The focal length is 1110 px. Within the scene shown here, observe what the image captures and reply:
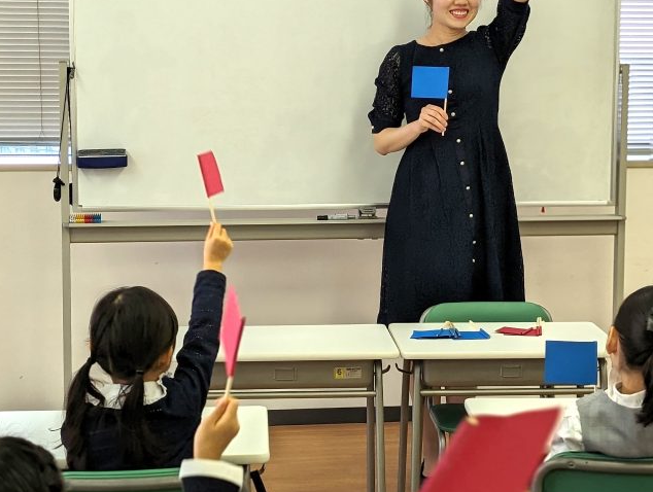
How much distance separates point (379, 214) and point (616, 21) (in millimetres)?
1158

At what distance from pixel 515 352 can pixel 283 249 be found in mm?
1658

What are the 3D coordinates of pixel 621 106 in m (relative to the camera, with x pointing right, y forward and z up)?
(1.12, 4.17, 0.53)

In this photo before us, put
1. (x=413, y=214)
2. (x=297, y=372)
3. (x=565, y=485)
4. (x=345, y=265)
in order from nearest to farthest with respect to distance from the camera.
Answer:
(x=565, y=485) < (x=297, y=372) < (x=413, y=214) < (x=345, y=265)

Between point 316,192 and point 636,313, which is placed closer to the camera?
point 636,313

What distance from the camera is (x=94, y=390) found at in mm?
2179

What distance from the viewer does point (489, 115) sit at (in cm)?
376

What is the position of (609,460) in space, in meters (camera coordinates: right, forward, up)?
(0.53, 2.08, -0.41)

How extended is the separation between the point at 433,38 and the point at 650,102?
1.33 m

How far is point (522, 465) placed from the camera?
2.84ft

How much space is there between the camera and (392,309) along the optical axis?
3856 millimetres

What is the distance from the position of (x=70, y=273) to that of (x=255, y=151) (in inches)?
34.9

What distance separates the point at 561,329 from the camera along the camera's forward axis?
339cm

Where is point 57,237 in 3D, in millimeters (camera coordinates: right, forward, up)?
(-1075, 4480, 36)

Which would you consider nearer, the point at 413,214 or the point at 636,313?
the point at 636,313

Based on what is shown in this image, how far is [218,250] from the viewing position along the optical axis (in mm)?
2089

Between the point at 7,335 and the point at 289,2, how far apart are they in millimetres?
1774

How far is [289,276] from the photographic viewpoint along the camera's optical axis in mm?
4600

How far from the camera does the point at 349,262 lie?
4.62m

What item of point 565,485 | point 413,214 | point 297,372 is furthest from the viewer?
point 413,214

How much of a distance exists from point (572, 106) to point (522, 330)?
47.2 inches

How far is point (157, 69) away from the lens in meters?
4.02
